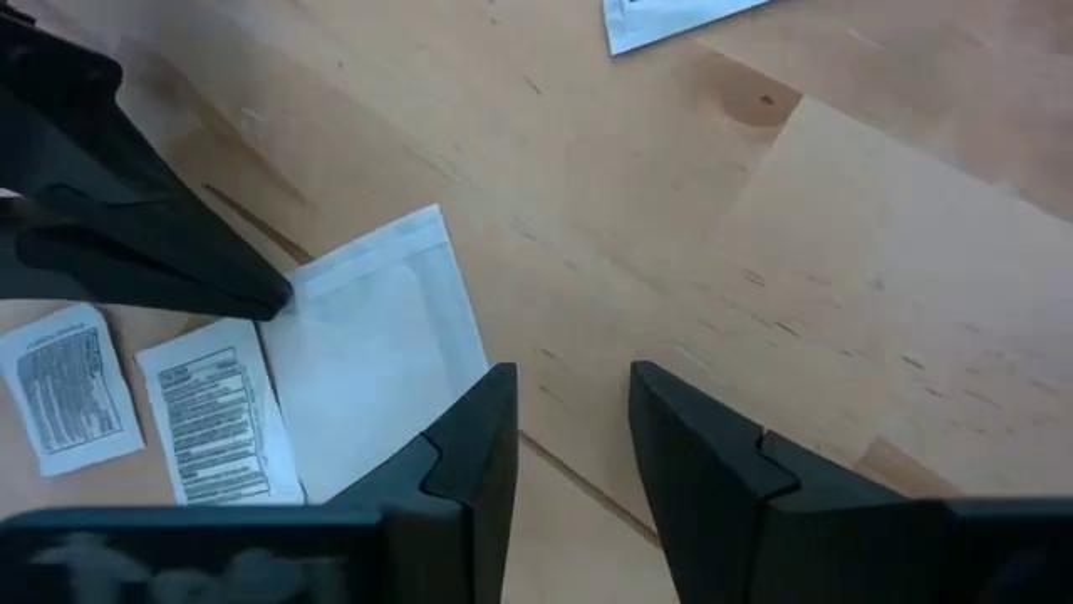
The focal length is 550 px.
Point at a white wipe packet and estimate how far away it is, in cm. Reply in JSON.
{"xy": [57, 353], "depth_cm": 16.8}
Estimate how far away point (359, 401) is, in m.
0.126
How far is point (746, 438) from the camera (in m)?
0.074
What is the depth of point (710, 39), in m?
0.092
